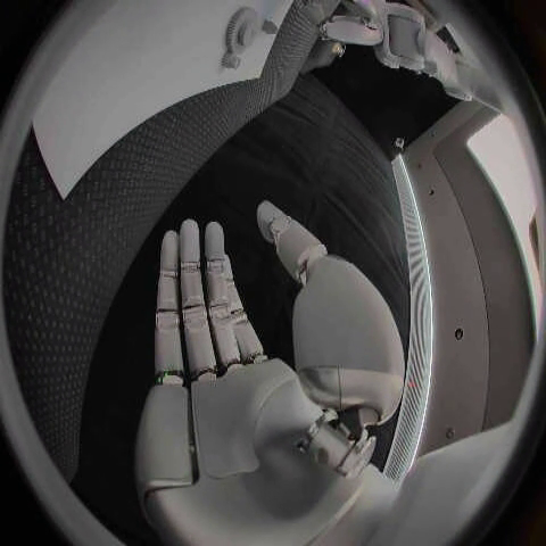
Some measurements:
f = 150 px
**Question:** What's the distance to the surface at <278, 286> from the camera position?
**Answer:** 611 millimeters

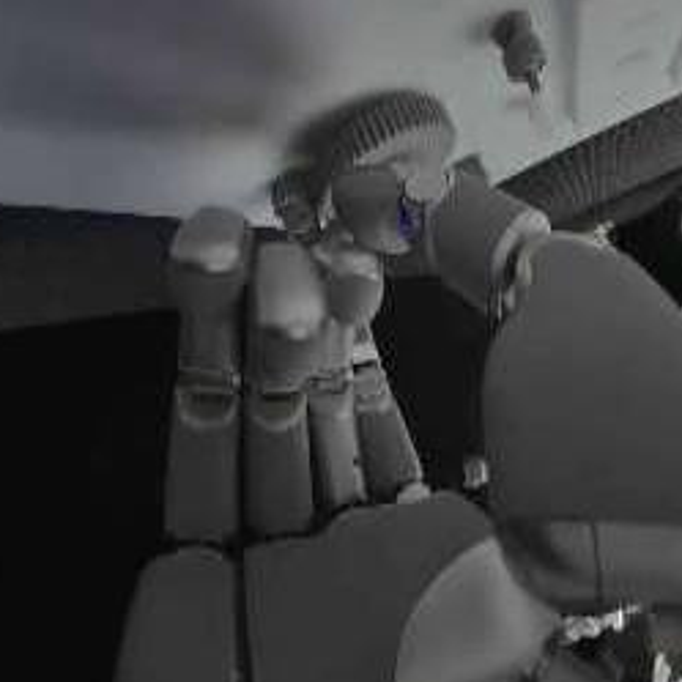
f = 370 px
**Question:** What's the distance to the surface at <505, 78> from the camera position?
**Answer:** 116 millimeters

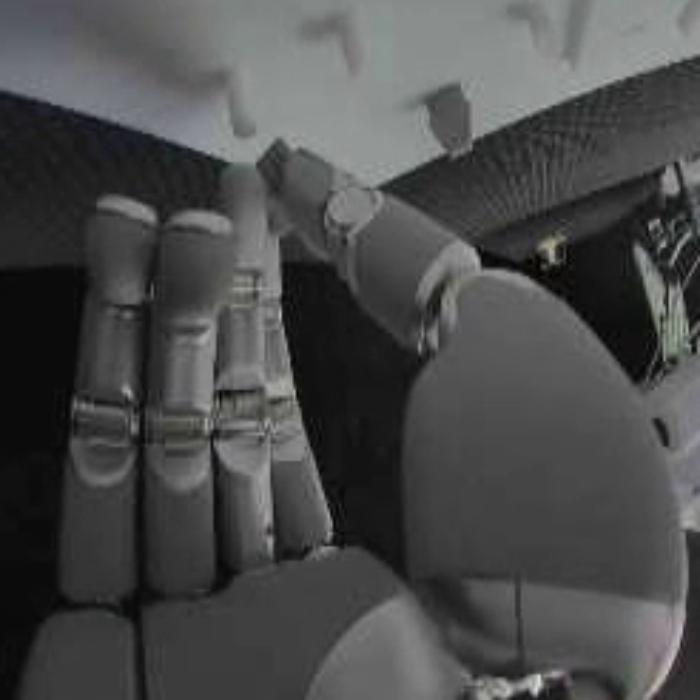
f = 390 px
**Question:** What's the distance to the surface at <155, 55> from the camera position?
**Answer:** 89 millimeters

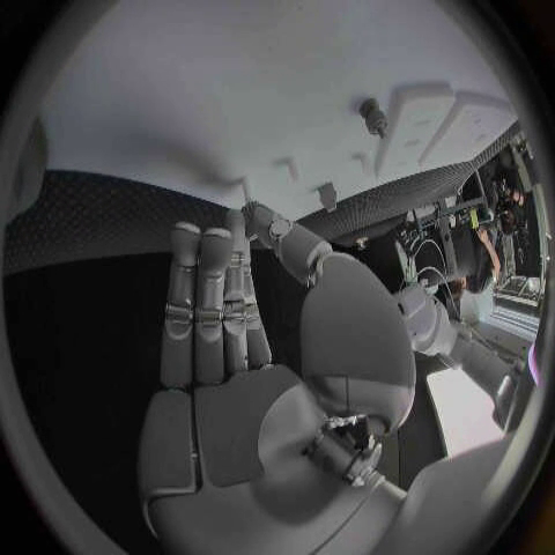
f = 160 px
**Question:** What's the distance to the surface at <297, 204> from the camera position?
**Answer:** 200 millimeters

